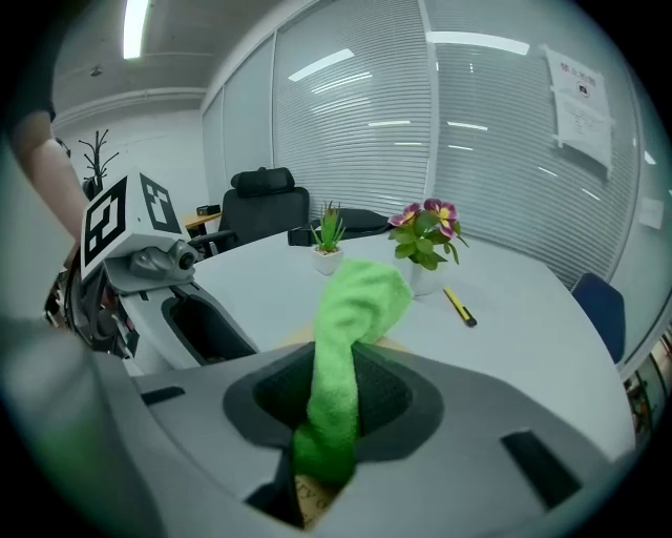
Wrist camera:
Could you work out the distance between the cloth near (352, 306) and pixel (315, 388)?
About 6.5cm
Does pixel (457, 271) lie beyond 18cm of the camera? True or false?
True
What's the camera's distance to the cloth near (352, 306)?
About 11.0cm
Distance from camera: which is greater, pixel (319, 351) or pixel (327, 212)?
Pixel (327, 212)
Tell me if pixel (194, 284) is beyond 9.2cm from the camera. True or false?
True
Identify the one closer to the camera: pixel (441, 262) or pixel (217, 290).
Pixel (441, 262)
